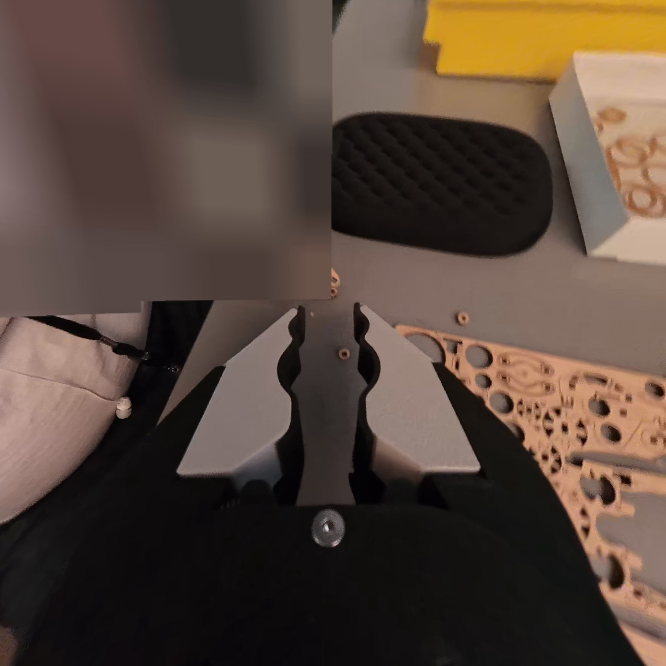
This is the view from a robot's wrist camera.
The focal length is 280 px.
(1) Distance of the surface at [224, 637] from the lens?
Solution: 3.9 cm, roughly.
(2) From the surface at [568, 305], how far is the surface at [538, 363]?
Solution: About 5.2 cm, straight-line.
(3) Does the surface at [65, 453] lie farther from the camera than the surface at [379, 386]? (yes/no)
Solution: yes
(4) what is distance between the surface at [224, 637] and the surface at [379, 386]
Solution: They're about 6.1 cm apart.
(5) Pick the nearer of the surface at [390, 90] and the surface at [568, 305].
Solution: The surface at [568, 305] is in front.
